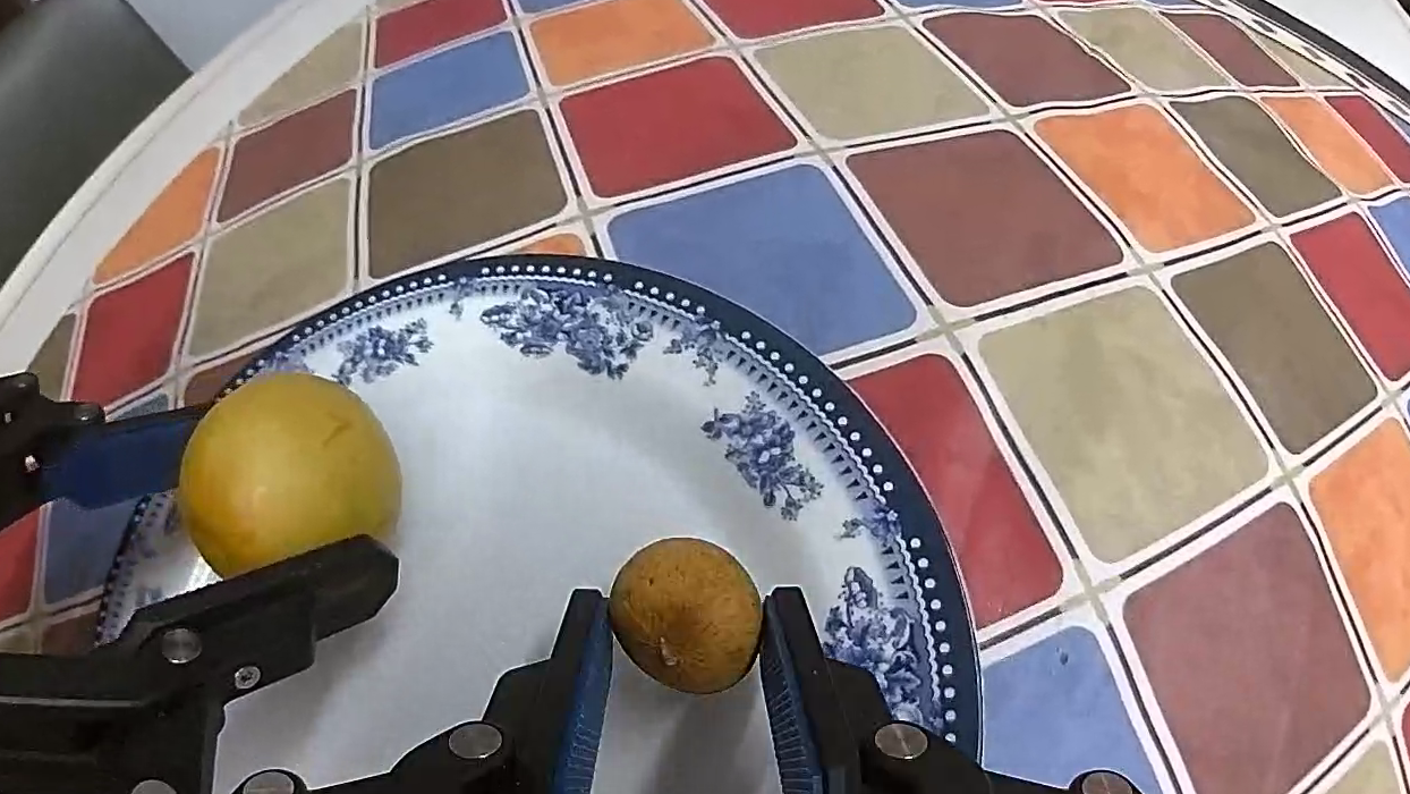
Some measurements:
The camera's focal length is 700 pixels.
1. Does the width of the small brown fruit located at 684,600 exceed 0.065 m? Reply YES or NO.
NO
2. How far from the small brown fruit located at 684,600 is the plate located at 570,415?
approximately 0.066 m
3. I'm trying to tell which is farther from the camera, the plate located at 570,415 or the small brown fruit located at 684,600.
the plate
